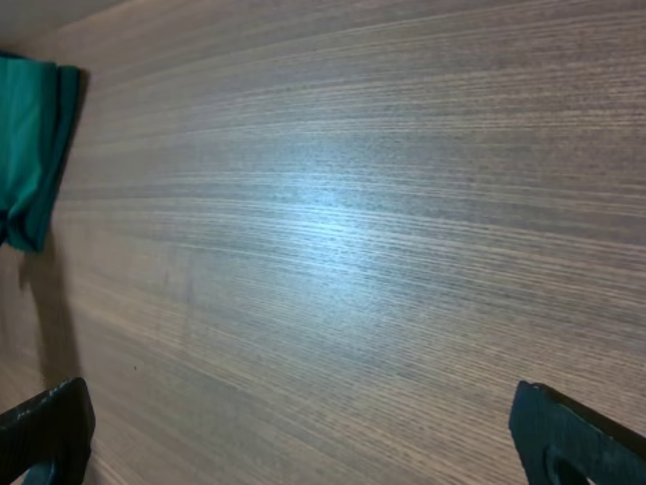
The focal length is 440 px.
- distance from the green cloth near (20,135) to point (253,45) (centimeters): 37
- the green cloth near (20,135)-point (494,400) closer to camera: point (494,400)
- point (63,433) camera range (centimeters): 8
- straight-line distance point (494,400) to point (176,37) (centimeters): 44
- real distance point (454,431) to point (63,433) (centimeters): 22
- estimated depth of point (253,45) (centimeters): 38
